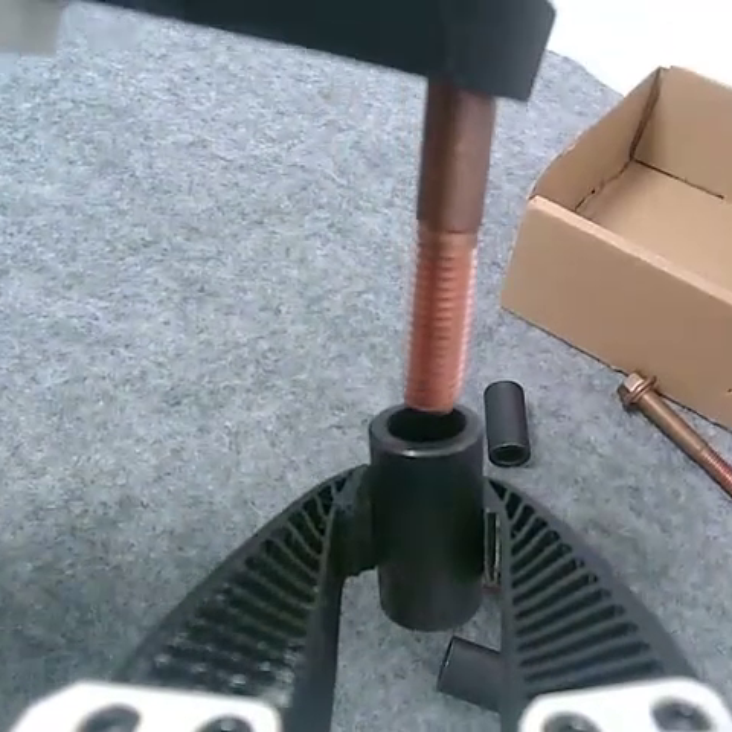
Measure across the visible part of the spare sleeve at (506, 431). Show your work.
Physical span ≈ 3.8 cm
Edge pixels: (501, 380), (511, 466)
Span in the image = √((511 - 501)² + (466 - 380)²) = 87 px
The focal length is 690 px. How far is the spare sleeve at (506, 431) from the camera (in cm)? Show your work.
Depth = focal length · physical span / span in the image = 690 · 3.8 / 87 = 30.1 cm
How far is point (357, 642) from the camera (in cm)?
23.7
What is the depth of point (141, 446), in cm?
26.9
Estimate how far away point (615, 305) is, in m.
0.313
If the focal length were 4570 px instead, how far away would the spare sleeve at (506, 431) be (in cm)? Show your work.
Depth = focal length · physical span / span in the image = 4570 · 3.8 / 87 = 199.6 cm
